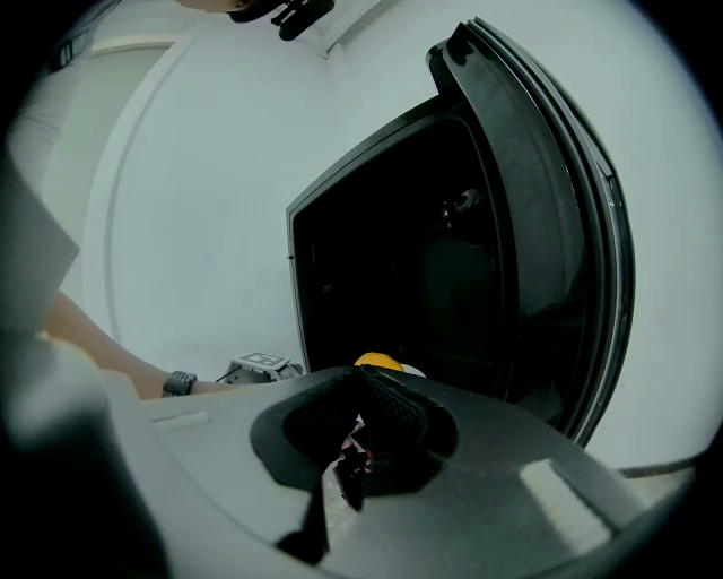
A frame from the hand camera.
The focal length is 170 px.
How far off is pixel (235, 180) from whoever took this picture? 47.2 cm
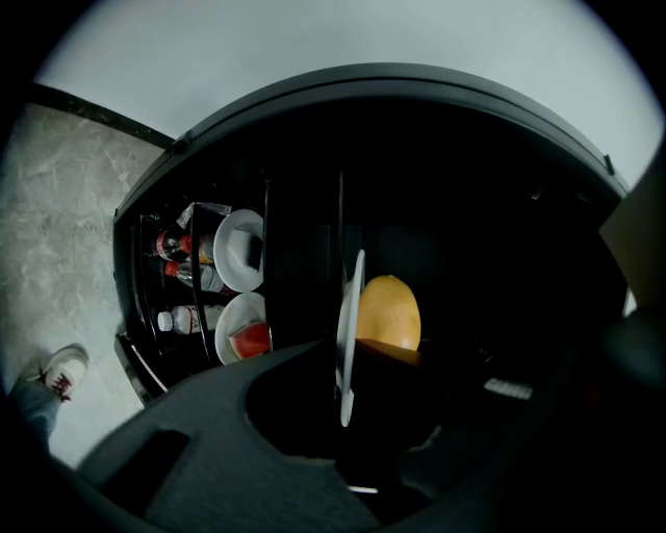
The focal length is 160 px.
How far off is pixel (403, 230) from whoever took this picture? 32.8 cm
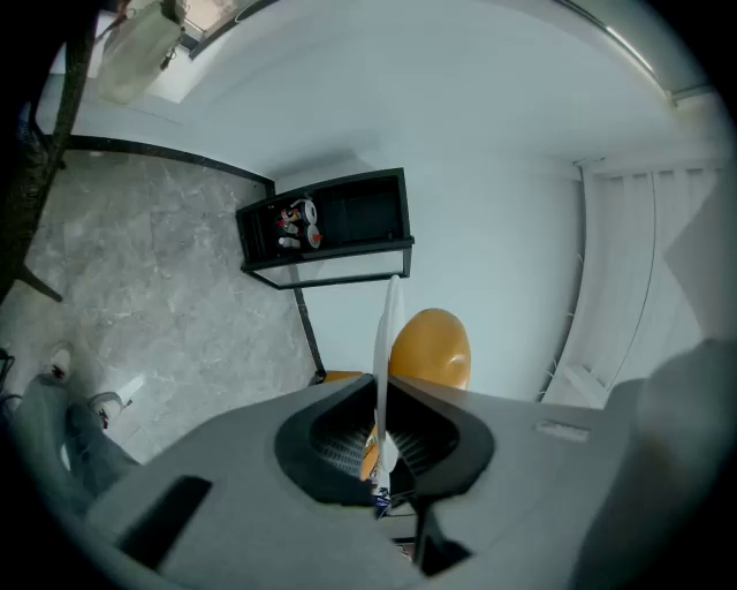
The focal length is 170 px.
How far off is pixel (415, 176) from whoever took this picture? 111.6 cm
